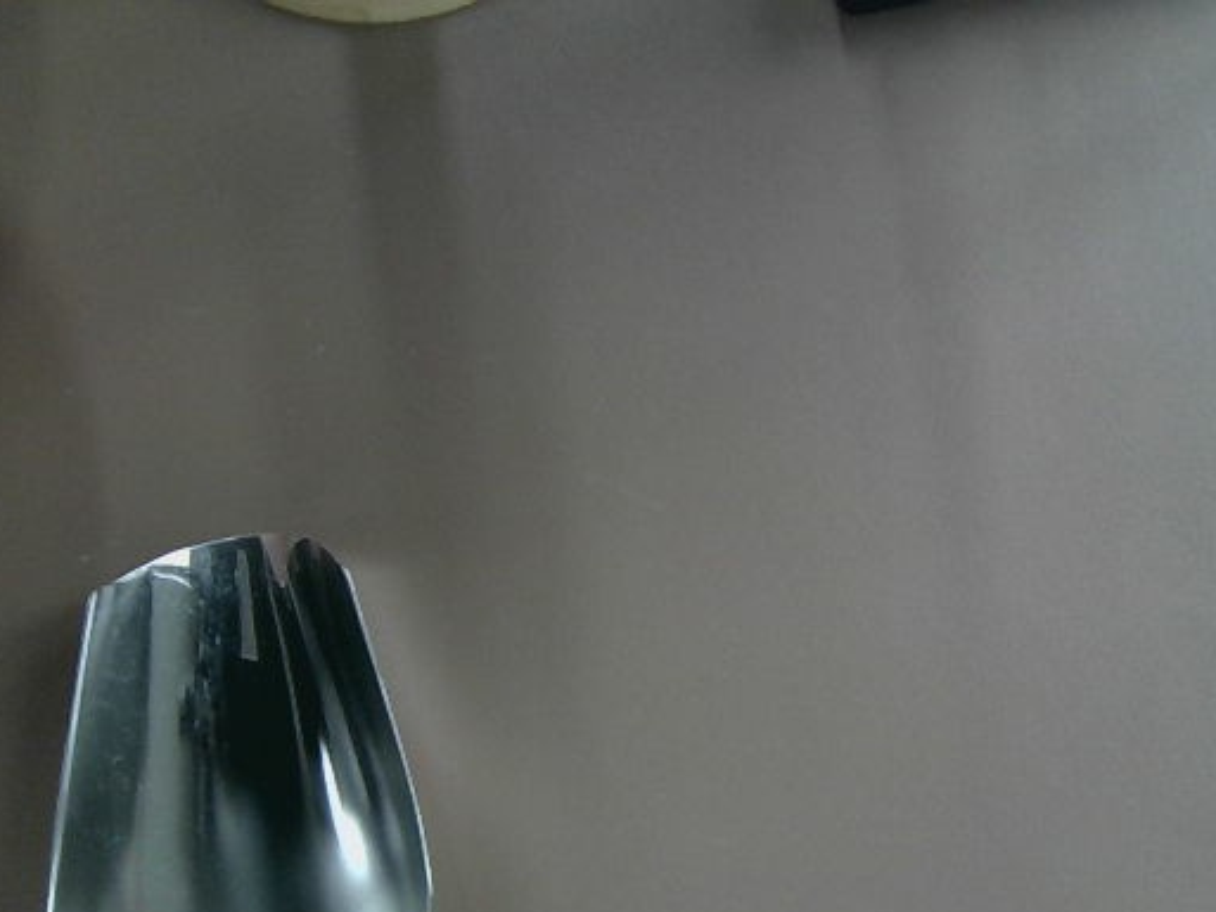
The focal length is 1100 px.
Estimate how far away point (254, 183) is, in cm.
31.0
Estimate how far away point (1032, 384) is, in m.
0.321
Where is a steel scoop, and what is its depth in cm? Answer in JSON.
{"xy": [231, 851], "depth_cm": 29.4}
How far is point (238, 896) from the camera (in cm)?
29.3
